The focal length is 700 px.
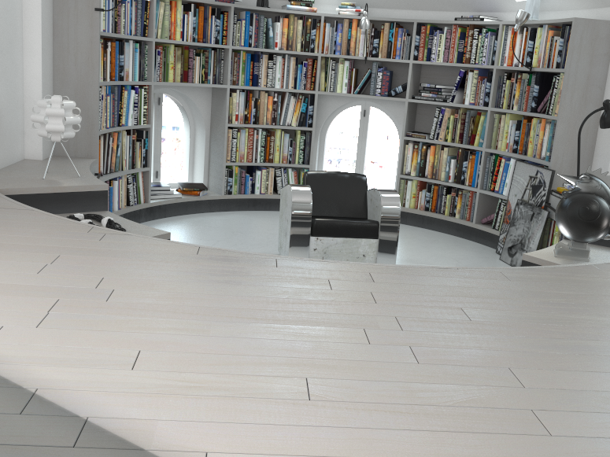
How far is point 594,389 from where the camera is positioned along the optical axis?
1.98 m

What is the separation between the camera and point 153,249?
3.04 m

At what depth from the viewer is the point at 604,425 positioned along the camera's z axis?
178cm

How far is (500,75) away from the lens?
254 inches

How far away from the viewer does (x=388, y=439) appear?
1.63m

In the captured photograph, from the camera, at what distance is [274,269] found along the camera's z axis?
289 cm

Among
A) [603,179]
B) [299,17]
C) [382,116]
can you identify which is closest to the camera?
[603,179]

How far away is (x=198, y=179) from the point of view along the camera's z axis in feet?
24.3

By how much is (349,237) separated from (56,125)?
2171mm

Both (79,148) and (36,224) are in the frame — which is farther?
(79,148)

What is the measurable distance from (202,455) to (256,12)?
6283 mm

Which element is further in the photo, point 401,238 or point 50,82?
point 401,238

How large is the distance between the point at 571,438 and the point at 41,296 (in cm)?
171

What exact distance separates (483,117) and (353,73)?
1.43 meters

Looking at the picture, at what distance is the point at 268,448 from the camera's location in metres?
1.54

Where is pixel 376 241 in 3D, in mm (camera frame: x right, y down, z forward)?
(532, 99, 5183)

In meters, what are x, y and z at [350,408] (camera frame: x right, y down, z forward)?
(0.11, 0.45, 1.76)

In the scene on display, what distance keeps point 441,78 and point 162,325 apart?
5.58 meters

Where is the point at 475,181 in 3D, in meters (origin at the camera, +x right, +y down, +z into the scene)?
(1.64, -0.45, 6.72)

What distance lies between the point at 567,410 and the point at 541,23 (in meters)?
4.80

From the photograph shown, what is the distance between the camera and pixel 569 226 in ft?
13.5

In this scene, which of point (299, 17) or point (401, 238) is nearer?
point (401, 238)

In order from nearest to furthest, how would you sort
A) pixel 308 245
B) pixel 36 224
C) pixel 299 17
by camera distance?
pixel 36 224
pixel 308 245
pixel 299 17
